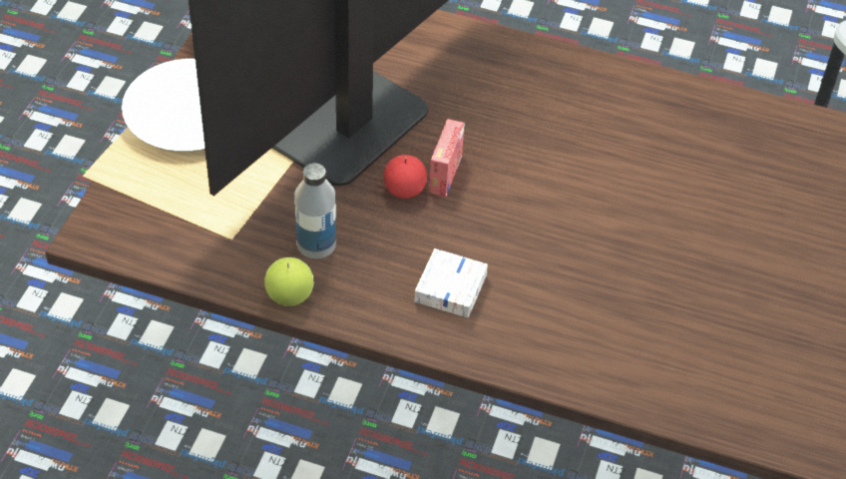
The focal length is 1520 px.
Operator: how wide the bottle @ (315, 214) is? Roughly is fine.
Robot: 5 centimeters
Operator: I want to know how far the monitor @ (301, 82) is from the camera. Roughly is fine.
Robot: 211 centimeters
Operator: Estimate the real-world distance between the bottle @ (315, 214) and the box @ (451, 282). Roughly is fine.
Robot: 21 centimeters
Operator: What's the z-distance of the bottle @ (315, 214) from the camera? Roughly is fine.
Robot: 205 centimeters
Operator: What width must the gripper clear to close on the box @ (451, 282)? Roughly is fine.
Robot: 8 centimeters
